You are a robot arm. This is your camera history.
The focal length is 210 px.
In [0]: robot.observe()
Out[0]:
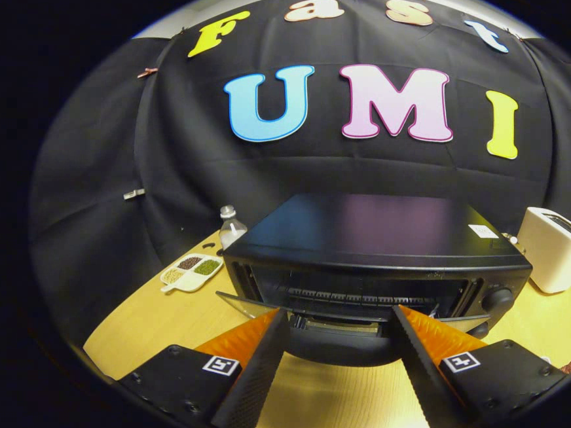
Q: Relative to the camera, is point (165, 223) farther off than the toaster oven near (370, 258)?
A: Yes.
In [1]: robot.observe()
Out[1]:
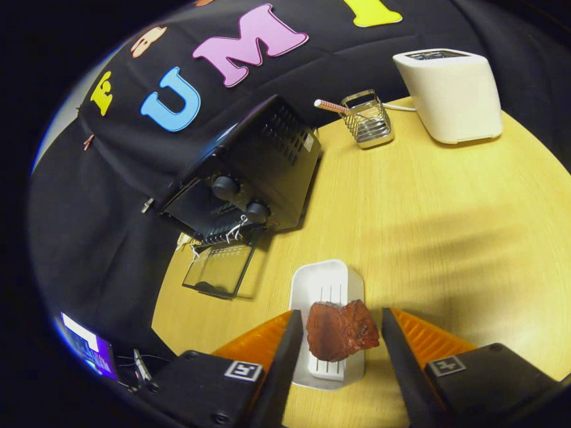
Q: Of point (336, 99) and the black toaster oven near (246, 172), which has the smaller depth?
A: The black toaster oven near (246, 172).
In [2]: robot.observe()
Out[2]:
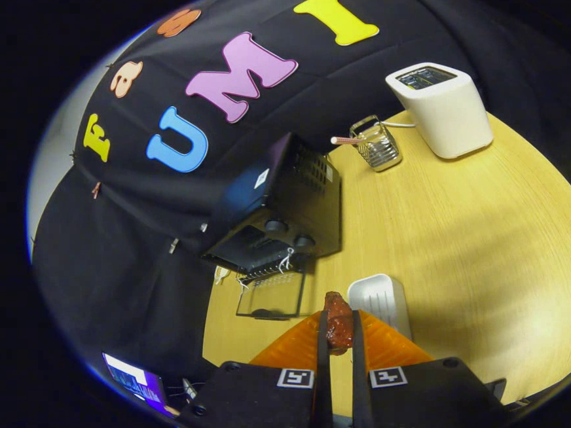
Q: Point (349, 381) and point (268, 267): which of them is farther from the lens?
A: Point (268, 267).
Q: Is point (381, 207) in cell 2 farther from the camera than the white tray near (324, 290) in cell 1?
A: Yes.
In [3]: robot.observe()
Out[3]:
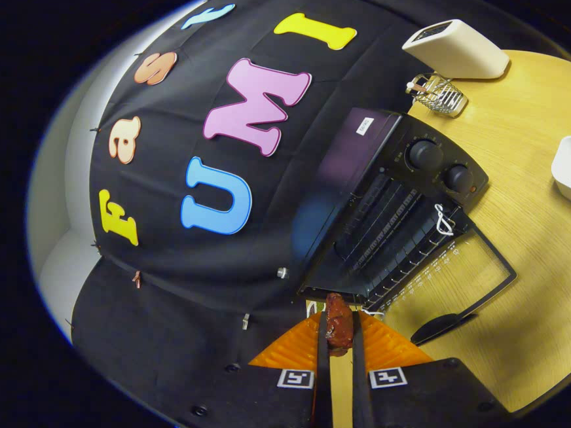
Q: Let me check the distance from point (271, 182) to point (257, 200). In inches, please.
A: 3.8 in.
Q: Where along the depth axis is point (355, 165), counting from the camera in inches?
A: 9.3 in.
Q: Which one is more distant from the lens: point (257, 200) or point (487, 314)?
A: Point (257, 200).
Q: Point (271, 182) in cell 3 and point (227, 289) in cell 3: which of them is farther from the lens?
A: Point (227, 289) in cell 3.
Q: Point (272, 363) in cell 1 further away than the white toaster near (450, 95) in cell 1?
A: No.
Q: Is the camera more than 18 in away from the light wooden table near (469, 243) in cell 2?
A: No.
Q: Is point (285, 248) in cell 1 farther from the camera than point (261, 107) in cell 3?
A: No.
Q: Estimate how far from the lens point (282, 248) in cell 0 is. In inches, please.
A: 8.3 in.
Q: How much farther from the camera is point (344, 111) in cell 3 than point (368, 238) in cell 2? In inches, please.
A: 10.4 in.
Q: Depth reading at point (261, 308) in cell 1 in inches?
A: 12.1 in.
